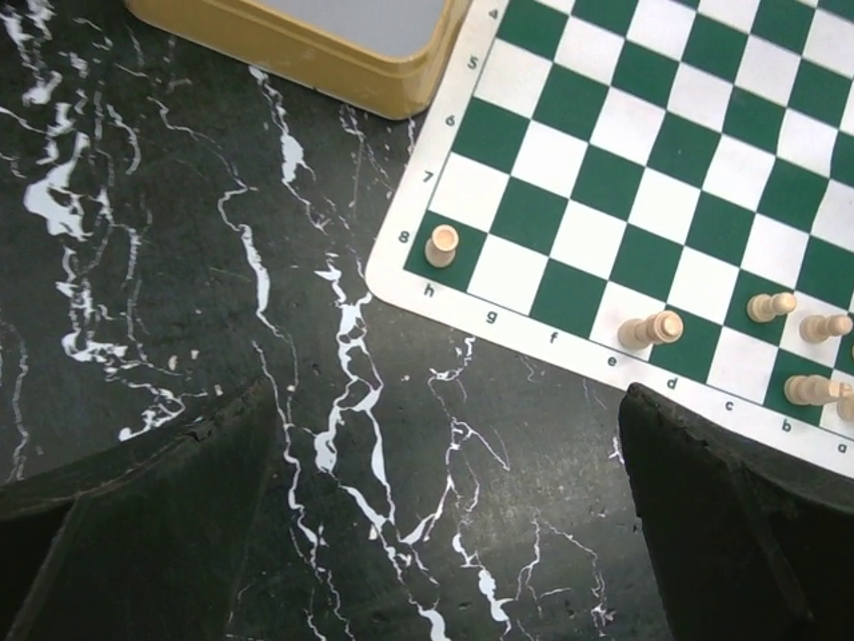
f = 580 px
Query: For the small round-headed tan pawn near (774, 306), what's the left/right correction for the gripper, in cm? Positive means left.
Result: -18.1
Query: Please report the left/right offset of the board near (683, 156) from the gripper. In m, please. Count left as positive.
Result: -0.139
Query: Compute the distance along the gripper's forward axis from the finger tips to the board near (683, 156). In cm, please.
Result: 21.6
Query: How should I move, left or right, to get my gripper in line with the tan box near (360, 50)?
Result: left
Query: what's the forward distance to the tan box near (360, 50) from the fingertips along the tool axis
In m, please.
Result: 0.190
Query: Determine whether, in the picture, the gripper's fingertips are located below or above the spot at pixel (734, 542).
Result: above
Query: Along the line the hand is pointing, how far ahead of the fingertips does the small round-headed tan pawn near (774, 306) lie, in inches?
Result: 5.2
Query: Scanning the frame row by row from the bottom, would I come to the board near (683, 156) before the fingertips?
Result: no
